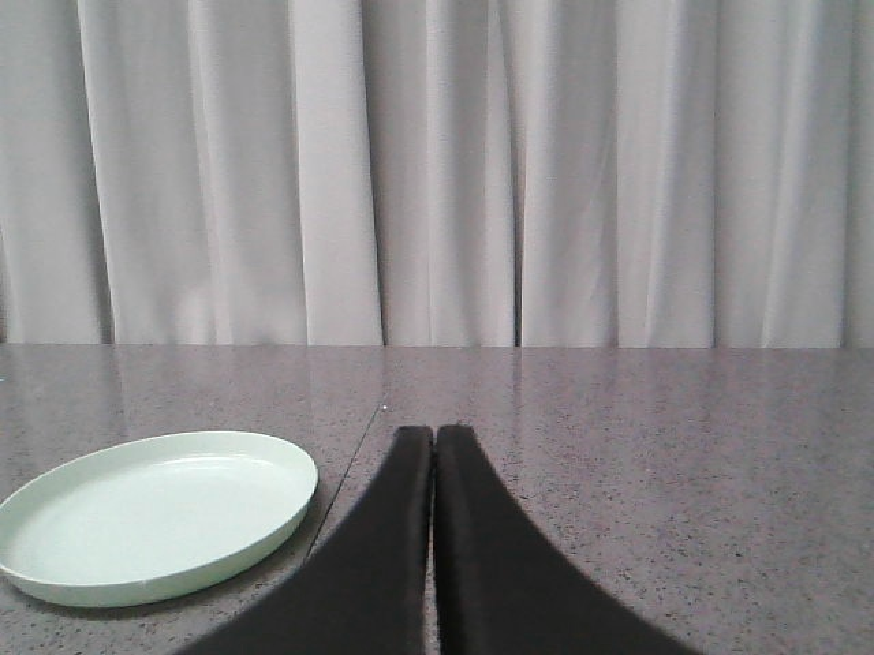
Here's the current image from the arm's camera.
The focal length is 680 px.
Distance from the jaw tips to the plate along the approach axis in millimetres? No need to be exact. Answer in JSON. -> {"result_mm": 245}
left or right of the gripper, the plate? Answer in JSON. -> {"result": "left"}
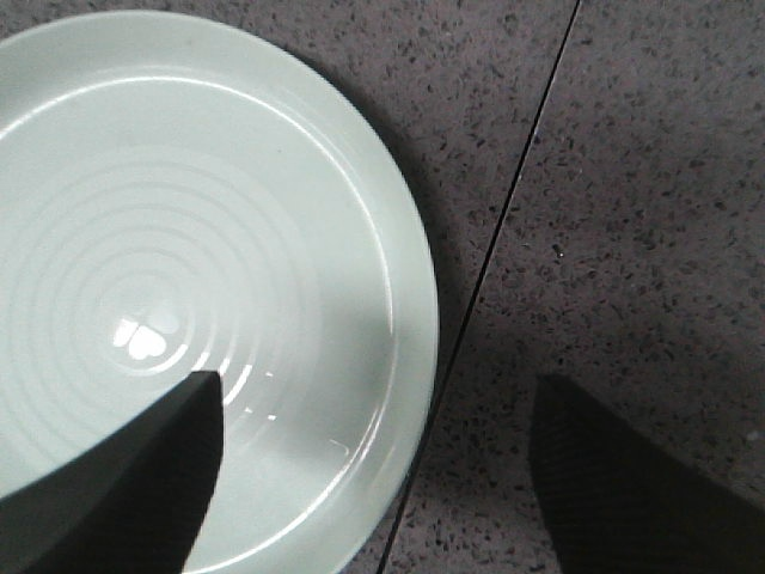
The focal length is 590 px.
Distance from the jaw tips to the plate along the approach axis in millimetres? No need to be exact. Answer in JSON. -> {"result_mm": 86}
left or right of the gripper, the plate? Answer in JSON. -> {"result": "left"}
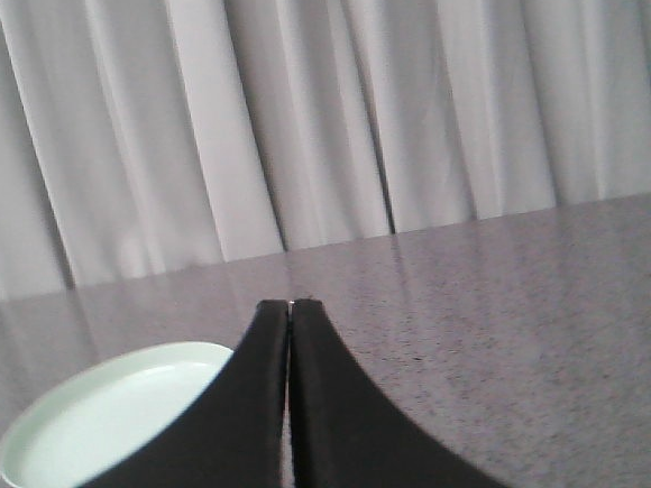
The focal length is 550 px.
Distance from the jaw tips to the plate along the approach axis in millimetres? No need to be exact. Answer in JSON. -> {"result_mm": 242}
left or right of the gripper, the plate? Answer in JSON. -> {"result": "left"}
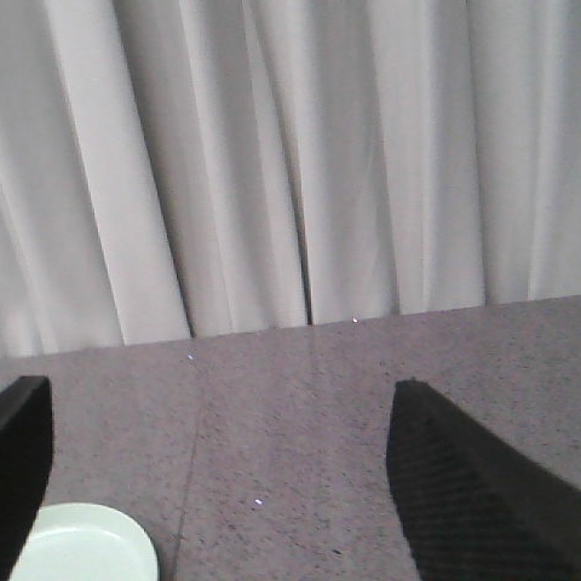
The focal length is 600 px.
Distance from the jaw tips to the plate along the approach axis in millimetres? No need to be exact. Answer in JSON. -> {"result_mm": 280}
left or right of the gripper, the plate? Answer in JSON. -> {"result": "left"}
